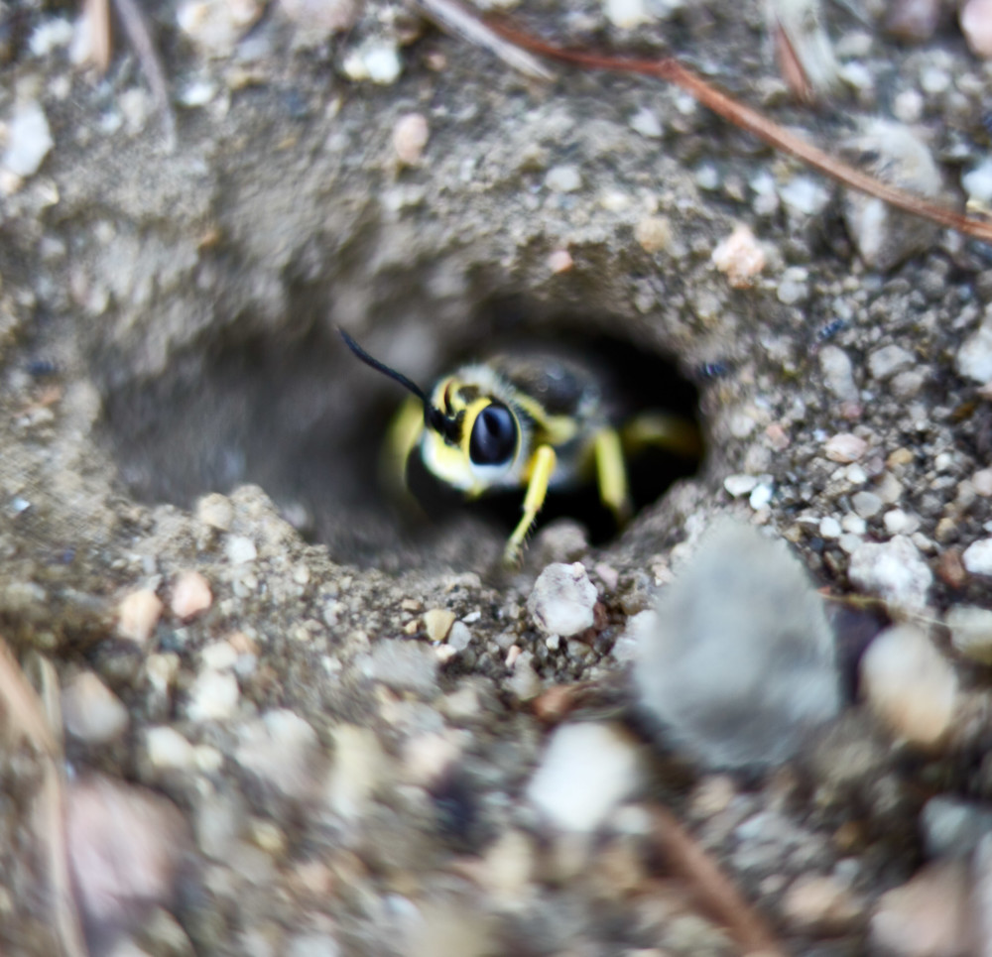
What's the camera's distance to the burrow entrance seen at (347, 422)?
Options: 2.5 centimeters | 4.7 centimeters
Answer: 4.7 centimeters
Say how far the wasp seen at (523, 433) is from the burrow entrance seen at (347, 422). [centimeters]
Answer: 0.6 centimeters
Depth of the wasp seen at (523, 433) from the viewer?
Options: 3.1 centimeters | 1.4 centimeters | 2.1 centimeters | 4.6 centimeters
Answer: 4.6 centimeters
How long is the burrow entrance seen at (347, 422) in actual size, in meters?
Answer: 0.019 meters
